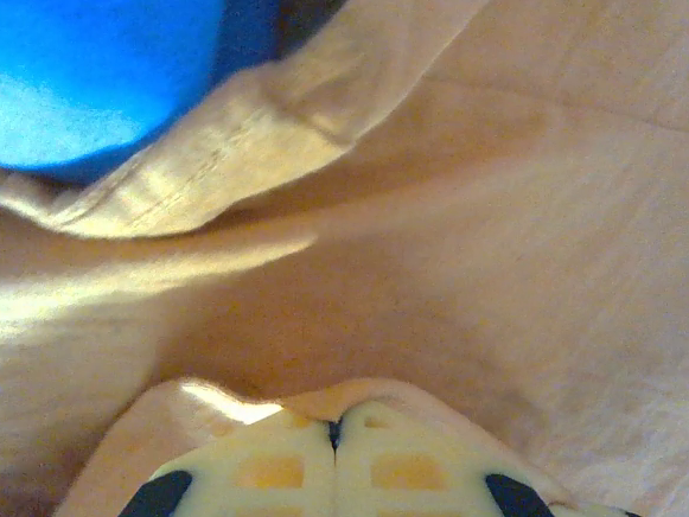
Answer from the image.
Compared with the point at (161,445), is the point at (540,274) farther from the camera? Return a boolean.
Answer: True
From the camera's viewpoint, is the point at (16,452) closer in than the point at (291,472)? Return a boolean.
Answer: False
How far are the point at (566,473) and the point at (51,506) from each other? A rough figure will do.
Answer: ~9 inches
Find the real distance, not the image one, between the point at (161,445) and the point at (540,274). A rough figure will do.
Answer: Around 5 inches.
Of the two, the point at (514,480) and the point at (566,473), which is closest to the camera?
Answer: The point at (514,480) sits closer.
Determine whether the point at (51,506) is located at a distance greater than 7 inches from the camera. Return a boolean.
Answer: False
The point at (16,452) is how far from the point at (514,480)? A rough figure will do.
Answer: Best guess: 5 inches.
